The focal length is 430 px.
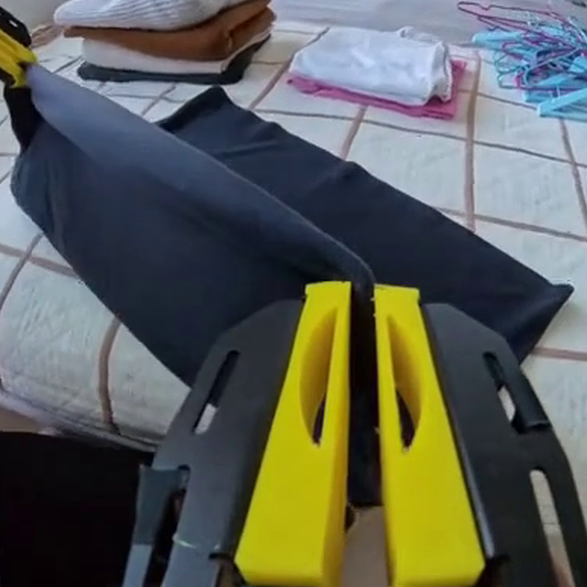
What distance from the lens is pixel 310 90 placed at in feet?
2.272

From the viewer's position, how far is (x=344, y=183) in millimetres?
528

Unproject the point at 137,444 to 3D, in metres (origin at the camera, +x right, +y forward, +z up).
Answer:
(-0.179, 0.446, -0.161)

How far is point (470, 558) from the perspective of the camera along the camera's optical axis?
53 mm

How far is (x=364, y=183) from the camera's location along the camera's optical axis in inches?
20.77

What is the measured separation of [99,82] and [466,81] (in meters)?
0.720

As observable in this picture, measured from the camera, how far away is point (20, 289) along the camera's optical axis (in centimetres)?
47.5

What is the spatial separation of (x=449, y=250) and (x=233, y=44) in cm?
55.0

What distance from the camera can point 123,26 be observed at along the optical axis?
2.204 feet

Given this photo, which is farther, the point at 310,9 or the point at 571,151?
the point at 310,9

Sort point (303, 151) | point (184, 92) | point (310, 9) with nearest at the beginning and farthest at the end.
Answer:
point (303, 151) < point (184, 92) < point (310, 9)

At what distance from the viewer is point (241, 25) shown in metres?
0.719

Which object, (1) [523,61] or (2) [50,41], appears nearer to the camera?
(1) [523,61]

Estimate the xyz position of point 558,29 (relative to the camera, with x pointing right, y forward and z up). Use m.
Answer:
(0.592, 0.790, 0.659)

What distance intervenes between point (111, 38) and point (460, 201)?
0.680 metres

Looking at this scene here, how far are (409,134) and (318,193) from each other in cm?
21.2

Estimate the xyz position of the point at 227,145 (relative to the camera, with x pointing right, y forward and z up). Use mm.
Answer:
(-98, 595, 209)

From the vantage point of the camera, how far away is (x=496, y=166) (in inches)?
22.29

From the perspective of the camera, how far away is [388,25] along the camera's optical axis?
94.1 cm

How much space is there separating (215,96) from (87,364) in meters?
0.465

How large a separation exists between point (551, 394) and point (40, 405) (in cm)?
57.6

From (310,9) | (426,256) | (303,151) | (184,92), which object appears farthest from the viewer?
(310,9)
